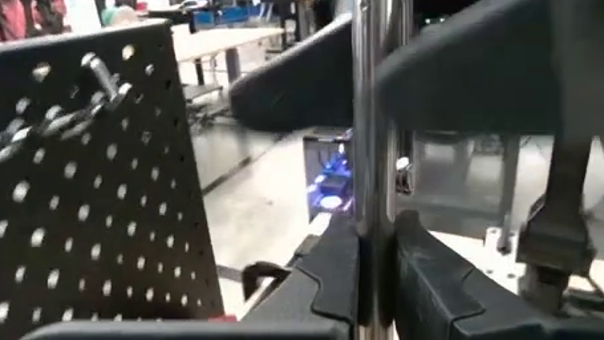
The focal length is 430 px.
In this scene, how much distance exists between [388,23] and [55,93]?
182 millimetres

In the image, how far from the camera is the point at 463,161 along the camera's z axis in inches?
108.77

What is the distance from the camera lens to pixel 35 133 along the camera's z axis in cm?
20.4

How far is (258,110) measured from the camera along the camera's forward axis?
0.114 m

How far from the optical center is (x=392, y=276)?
0.088 m

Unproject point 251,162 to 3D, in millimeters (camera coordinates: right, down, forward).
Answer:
(-383, -59, 3382)

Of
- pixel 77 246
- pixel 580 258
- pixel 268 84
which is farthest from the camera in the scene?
pixel 580 258

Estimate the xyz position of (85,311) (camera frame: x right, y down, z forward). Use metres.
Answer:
(-0.118, 0.077, 0.247)

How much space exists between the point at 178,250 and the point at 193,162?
61 mm

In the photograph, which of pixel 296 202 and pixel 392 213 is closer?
pixel 392 213

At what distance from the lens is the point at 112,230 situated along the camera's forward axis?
0.828 ft

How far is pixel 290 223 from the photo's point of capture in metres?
2.490

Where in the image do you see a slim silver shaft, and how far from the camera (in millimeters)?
(371, 117), 86 millimeters

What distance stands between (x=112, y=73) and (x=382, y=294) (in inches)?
7.90

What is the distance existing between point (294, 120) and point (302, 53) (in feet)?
0.058

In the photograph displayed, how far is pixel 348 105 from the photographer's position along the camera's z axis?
11.9 centimetres

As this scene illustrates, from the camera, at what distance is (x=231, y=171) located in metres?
3.222

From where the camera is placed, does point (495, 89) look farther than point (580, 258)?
No
